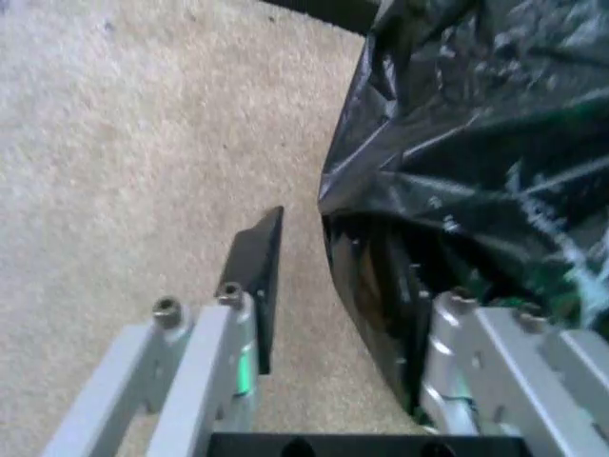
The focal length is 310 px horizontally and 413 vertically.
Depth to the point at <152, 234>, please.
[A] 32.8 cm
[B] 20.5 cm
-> A
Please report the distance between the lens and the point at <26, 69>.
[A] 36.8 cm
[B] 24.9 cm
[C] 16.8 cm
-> A
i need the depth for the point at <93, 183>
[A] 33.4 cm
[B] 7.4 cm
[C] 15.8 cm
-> A
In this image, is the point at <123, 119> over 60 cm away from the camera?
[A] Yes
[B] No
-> B
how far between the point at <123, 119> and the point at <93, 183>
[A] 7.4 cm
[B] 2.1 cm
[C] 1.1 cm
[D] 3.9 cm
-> A
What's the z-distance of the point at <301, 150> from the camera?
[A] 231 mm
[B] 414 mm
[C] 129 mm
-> B
